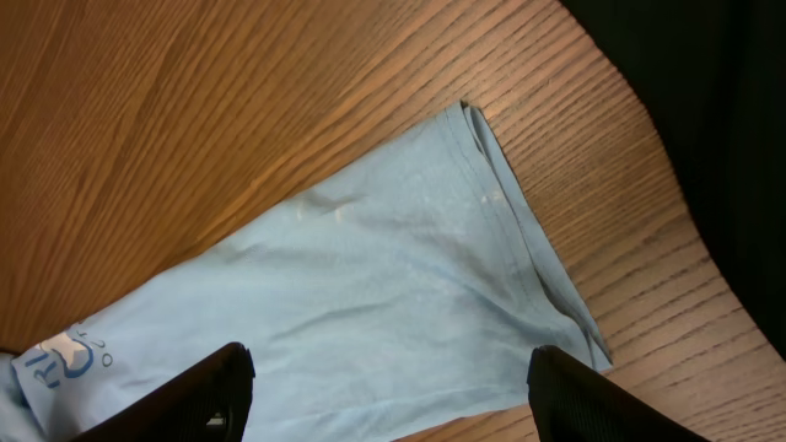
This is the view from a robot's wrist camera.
Input: how much distance between gripper fingers and the blue cloth seen at column 391, row 292
Output: roughly 16.9 cm
Input: What move in the gripper's own frame would carry the fingertips to the black cover seen at column 694, row 49?
Output: right 13.9 cm; up 6.7 cm; forward 12.6 cm
